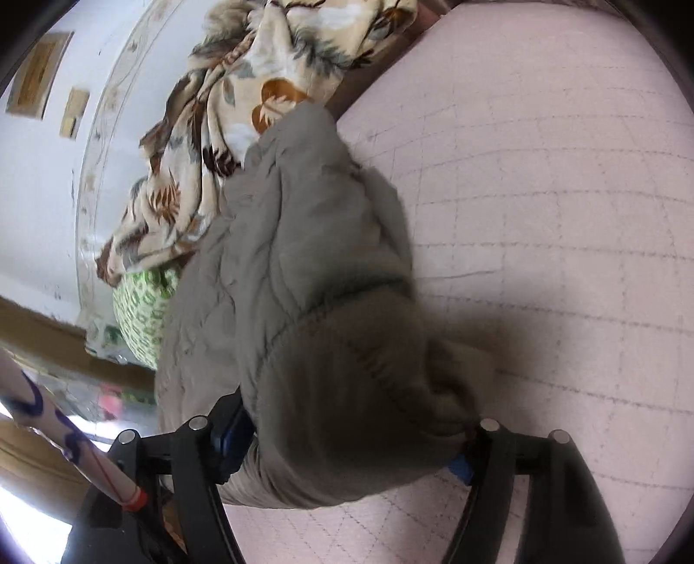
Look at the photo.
So how far away from us is the jacket located at (304,282) in this picture in m? 0.081 m
Need depth of the pink cover located at (542,195) from the camera. Measure in m. 0.113 m
